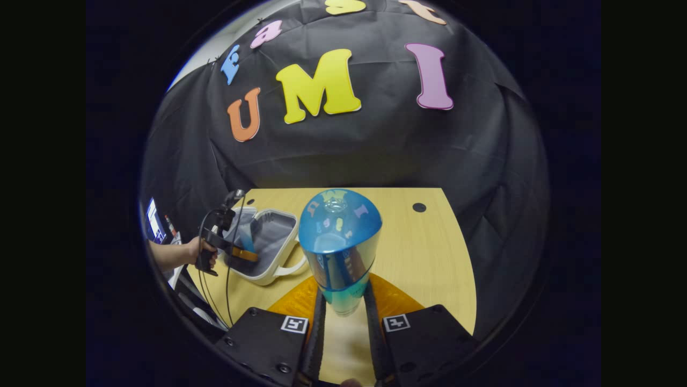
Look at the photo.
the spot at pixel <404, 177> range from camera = 77.6 centimetres.
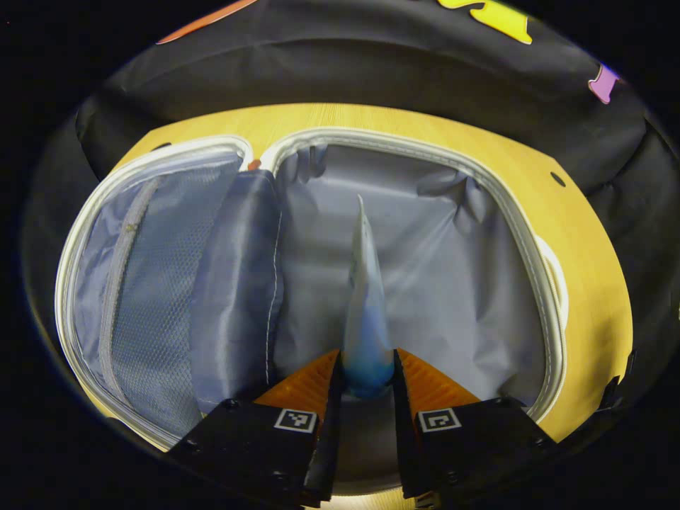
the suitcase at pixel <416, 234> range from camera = 19.9 centimetres.
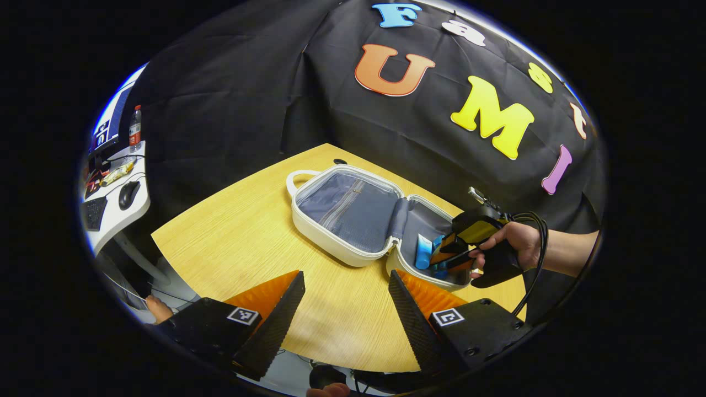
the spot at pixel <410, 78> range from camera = 47.1 centimetres.
